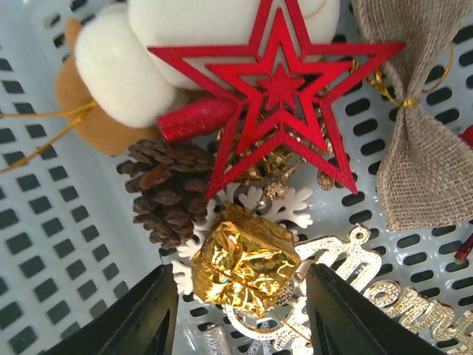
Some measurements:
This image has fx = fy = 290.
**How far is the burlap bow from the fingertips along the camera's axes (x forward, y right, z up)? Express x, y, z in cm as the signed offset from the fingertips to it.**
(2.2, 7.6, 3.1)

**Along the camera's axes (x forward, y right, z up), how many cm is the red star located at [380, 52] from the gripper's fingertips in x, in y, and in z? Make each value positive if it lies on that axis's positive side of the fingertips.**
(1.0, 5.1, 8.0)

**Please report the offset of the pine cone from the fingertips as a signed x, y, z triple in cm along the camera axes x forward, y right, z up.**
(1.0, -2.6, 3.4)

